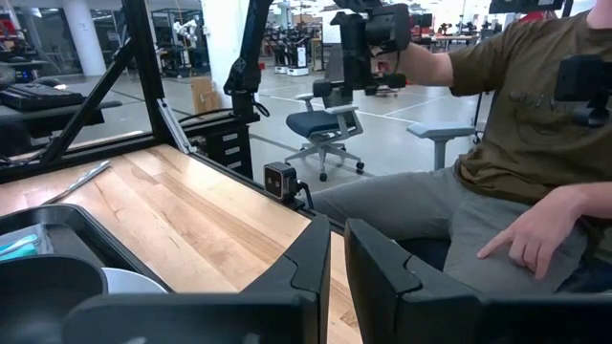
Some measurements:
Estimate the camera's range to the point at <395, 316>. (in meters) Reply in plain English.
The point at <395, 316> lies at roughly 0.060 meters from the camera.
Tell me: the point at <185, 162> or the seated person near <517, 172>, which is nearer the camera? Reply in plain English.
Between the point at <185, 162> and the seated person near <517, 172>, the one more in the foreground is the seated person near <517, 172>.
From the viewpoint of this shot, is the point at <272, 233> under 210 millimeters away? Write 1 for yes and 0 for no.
0
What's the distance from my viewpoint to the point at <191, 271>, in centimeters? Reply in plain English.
The depth of the point at <191, 271> is 34.9 centimeters.
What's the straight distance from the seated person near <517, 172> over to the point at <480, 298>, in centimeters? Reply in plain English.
The point at <480, 298> lies at a distance from the seated person near <517, 172> of about 61.1 centimeters.
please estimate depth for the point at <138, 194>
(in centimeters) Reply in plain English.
The point at <138, 194> sits 52.1 centimeters from the camera.
